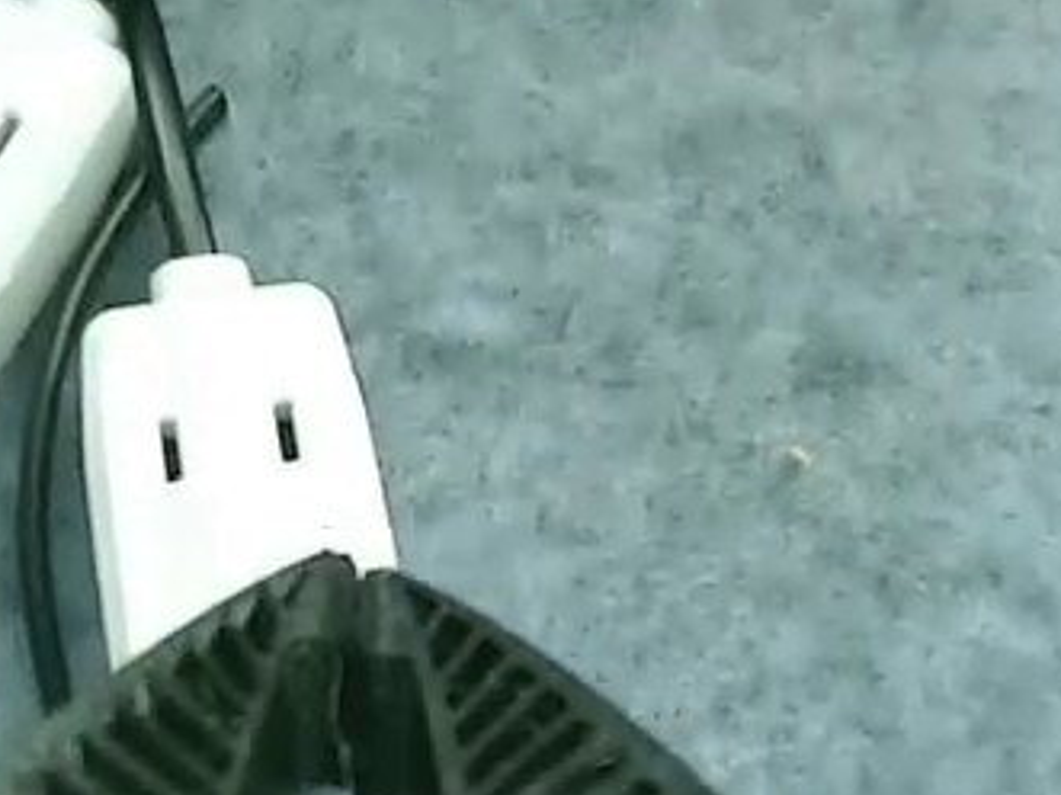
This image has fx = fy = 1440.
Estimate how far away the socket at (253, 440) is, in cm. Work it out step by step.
Actual size ≈ 2.9 cm
Edge pixels: (84, 476), (366, 417)
Apparent size = sqrt((366 - 84)^2 + (476 - 417)^2) = 288 px
Distance = focal length * actual size / apparent size = 1440 * 2.9 / 288 = 14.5 cm
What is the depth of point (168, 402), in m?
0.150
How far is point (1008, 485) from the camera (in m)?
0.176
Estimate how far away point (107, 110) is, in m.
0.167
